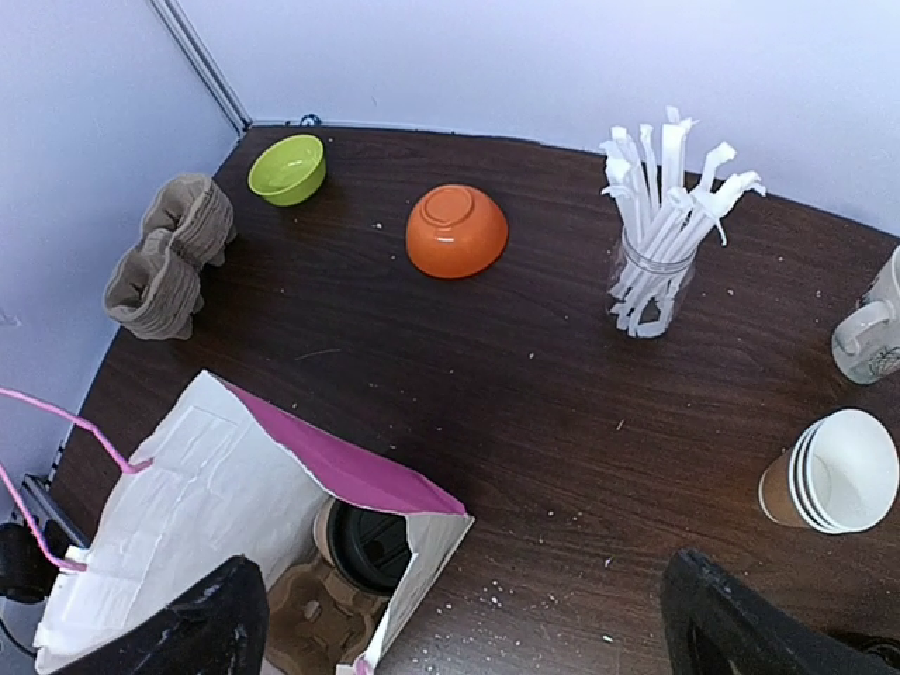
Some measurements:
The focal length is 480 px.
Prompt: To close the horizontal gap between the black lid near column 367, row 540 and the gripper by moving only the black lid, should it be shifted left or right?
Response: Right.

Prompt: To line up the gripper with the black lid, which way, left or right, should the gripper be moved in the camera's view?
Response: Left.

